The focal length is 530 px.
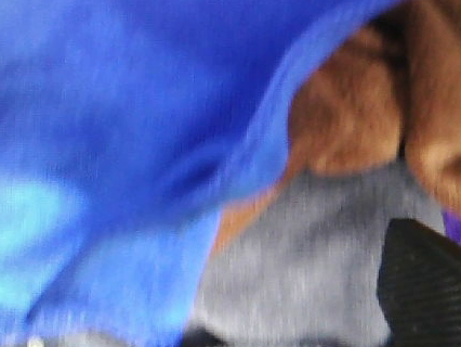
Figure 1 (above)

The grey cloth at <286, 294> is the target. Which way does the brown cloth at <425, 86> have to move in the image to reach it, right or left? left
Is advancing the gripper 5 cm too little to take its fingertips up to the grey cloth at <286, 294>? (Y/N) N
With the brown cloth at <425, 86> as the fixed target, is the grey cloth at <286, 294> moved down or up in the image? up
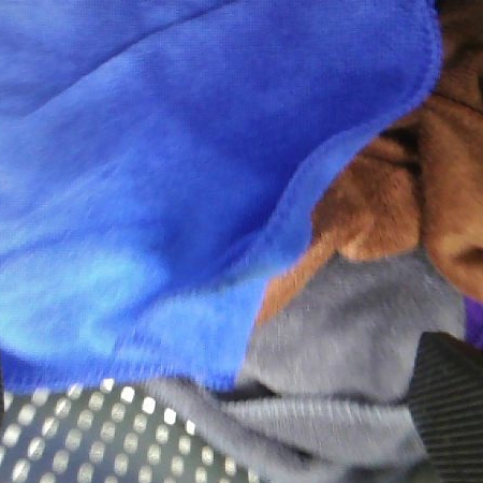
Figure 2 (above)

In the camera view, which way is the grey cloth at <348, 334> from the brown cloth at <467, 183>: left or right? left
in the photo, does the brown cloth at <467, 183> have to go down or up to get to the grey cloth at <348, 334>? down
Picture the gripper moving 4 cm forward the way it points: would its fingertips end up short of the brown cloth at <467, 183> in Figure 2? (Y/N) Y
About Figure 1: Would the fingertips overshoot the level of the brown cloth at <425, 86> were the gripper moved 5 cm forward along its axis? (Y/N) Y
